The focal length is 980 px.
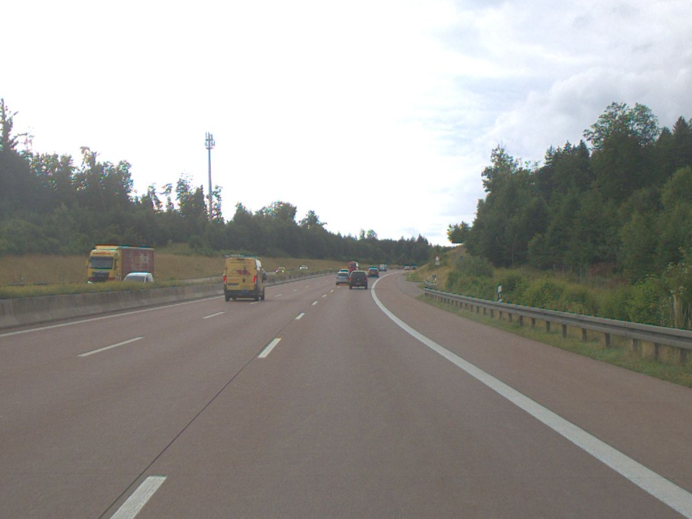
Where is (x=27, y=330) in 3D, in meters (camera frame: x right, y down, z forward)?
(-8.90, 1.91, 27.45)

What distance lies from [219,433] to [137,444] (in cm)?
97

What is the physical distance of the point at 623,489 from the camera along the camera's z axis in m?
7.36

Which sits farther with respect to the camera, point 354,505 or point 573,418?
point 573,418

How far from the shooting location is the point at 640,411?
11.6m

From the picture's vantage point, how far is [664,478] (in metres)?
7.62

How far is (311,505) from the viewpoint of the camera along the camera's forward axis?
21.8 ft

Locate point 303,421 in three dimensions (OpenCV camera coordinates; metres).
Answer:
(-0.46, 1.66, 10.49)

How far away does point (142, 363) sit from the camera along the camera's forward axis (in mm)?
17689

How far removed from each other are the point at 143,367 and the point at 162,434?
7254 mm

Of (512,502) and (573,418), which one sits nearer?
(512,502)

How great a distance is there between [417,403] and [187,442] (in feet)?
12.4

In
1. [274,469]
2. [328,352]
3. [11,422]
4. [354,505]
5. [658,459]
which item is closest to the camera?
[354,505]

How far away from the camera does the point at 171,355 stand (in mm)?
19183

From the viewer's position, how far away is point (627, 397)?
42.4 ft

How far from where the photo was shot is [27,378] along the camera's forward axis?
14.8 m

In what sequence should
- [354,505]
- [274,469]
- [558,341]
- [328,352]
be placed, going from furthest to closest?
[558,341] > [328,352] > [274,469] > [354,505]

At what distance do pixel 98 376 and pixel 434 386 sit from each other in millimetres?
5221

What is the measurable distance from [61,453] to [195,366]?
8381 millimetres

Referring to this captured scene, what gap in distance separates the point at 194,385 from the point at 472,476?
23.2 ft

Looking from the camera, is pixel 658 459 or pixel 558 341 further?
pixel 558 341

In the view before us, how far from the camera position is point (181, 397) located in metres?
12.5

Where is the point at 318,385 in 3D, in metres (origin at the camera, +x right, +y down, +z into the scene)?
(-0.39, 1.73, 14.10)
